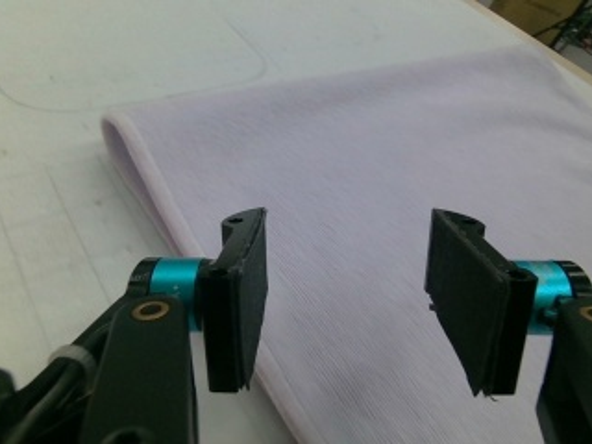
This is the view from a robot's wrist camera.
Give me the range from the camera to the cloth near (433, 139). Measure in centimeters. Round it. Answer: 25 cm
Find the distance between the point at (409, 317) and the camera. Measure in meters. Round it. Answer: 0.16 m
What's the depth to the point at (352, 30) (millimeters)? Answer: 325 mm
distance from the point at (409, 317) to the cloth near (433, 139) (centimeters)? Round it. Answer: 13 cm
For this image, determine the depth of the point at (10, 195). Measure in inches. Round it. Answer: 6 in
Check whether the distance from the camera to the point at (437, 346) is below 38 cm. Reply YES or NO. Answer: YES
